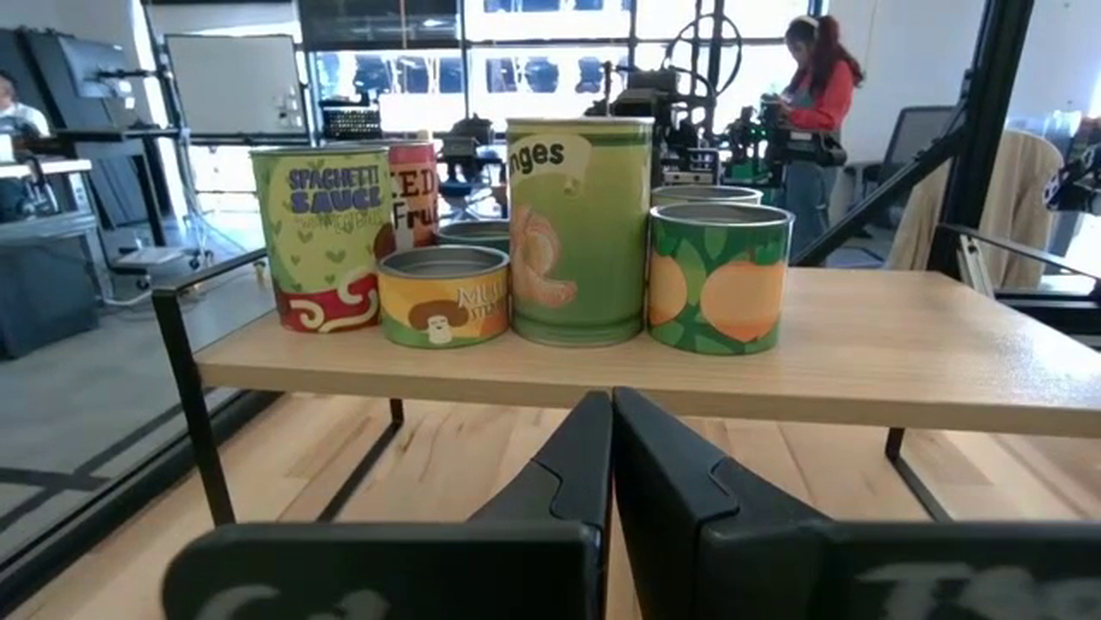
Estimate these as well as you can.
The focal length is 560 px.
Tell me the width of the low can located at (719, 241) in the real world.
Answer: Maybe 5.9 cm.
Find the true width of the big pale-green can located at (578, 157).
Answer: Approximately 6.2 cm.
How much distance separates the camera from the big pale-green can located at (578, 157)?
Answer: Estimated at 23.0 cm.
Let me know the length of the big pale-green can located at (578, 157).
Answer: I make the big pale-green can located at (578, 157) about 9.9 cm.
